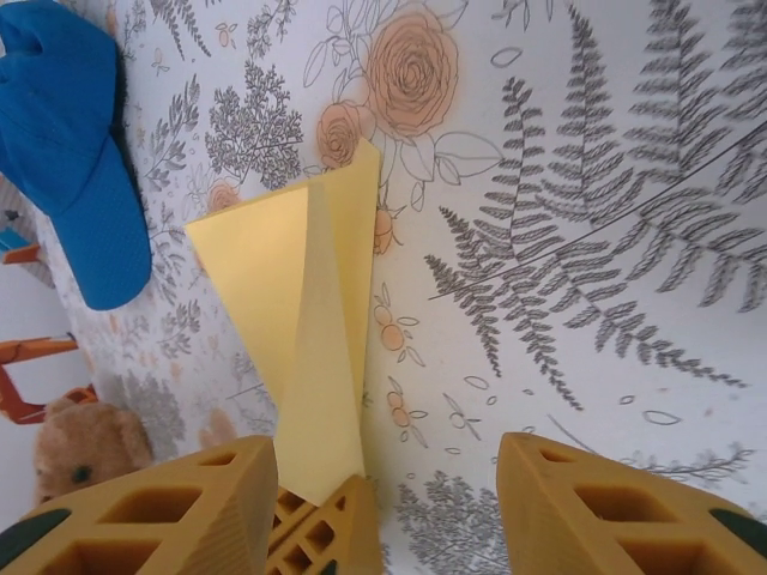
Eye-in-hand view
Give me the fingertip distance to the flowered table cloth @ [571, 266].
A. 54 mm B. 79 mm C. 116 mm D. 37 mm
B
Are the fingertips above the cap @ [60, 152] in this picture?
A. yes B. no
B
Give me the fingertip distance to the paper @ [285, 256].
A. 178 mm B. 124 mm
B
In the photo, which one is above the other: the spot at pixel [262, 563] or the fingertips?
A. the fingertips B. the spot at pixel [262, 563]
A
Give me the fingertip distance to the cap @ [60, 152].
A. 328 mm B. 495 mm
A
